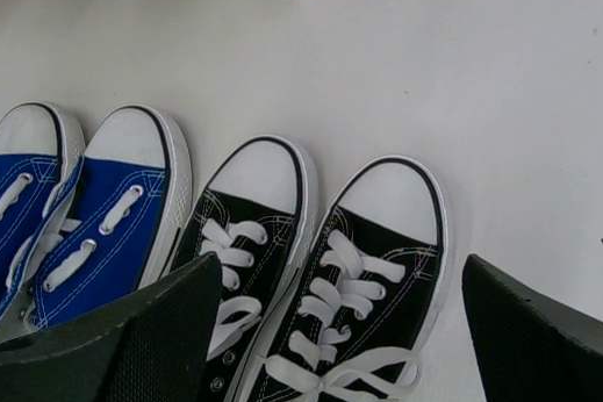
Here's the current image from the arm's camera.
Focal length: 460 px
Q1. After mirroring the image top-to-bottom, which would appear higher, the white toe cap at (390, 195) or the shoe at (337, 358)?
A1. the shoe

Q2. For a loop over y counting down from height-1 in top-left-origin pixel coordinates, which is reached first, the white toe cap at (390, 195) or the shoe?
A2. the shoe

